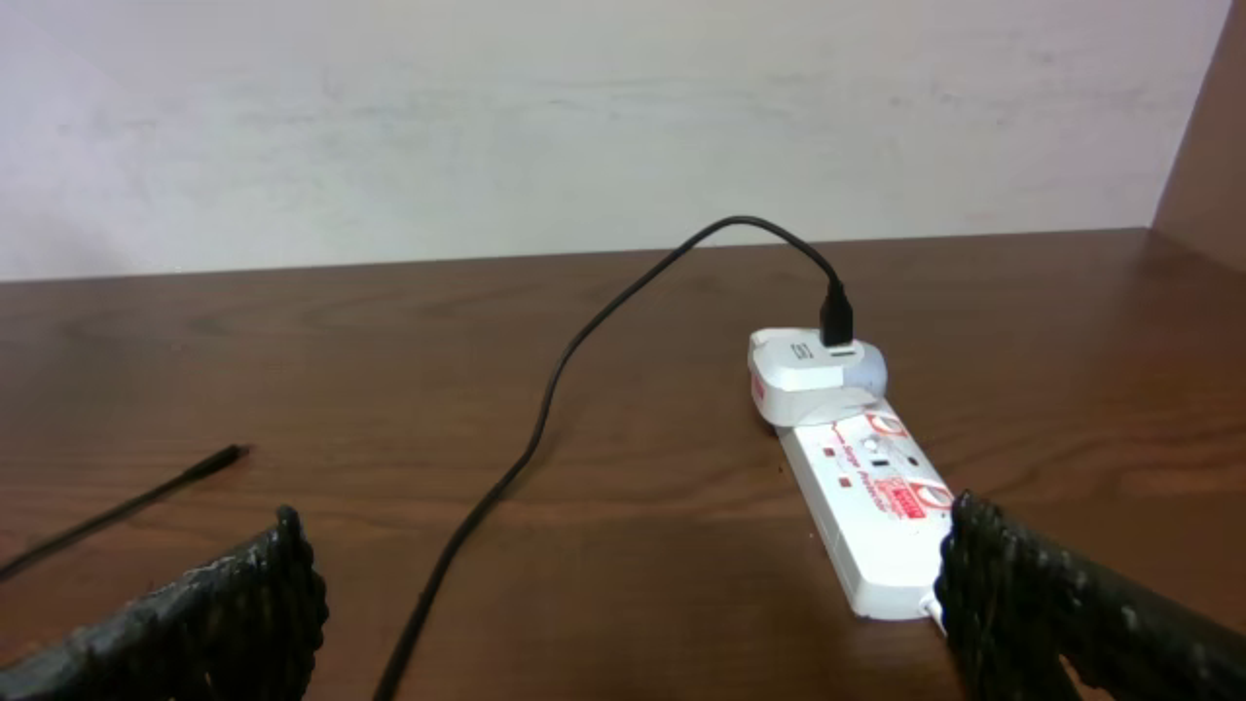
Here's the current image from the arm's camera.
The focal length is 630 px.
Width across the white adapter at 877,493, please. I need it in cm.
around 6.6 cm
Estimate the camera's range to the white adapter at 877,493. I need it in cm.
around 29.6 cm
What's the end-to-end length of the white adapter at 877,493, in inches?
around 6.2 in
